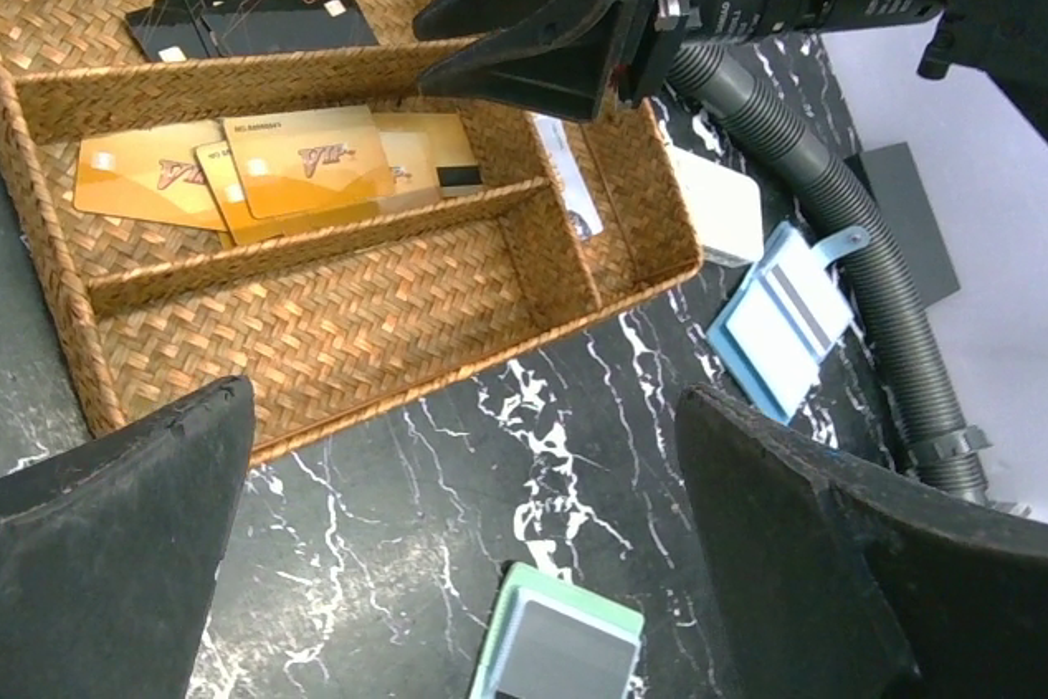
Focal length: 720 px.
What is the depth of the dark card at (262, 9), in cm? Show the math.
Real size ≈ 8.9 cm
Edges: (202, 9), (359, 9)
Size in the image = 359 − 202 = 157 px
Distance = focal length × real size ÷ size in the image = 720 × 8.9 ÷ 157 = 40.8 cm
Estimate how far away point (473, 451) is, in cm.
41.1
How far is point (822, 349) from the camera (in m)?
0.584
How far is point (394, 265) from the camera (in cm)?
40.8
